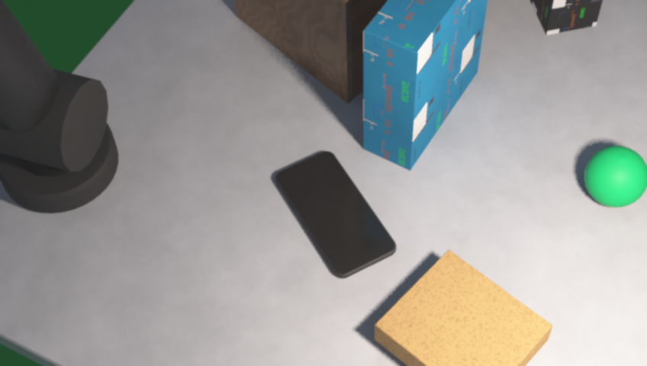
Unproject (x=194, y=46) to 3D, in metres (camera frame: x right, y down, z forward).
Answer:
(-0.161, -0.170, 1.278)

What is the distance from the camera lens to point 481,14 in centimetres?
114.0

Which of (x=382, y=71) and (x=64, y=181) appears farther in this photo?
(x=64, y=181)

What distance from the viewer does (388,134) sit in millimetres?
1128

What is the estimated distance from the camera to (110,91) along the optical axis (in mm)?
1240

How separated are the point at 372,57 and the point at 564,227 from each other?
0.282m

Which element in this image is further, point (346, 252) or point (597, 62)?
point (597, 62)

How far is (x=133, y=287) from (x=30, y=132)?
0.193 m

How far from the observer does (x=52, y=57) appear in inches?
88.09

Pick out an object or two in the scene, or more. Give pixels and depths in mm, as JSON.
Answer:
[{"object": "phone", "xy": [335, 214], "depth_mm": 1119}, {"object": "ball", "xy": [616, 176], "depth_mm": 1073}]

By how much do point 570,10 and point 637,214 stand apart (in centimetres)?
27.6

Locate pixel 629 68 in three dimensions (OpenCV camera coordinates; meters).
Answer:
(0.368, -0.138, 1.235)

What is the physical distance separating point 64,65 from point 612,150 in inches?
56.84

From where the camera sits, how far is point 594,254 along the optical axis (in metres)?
1.090

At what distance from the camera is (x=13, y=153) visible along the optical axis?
108.6 cm

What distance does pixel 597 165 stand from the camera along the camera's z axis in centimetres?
108.7

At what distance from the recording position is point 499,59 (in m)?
1.249

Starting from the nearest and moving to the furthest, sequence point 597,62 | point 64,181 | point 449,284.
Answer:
point 449,284 → point 64,181 → point 597,62
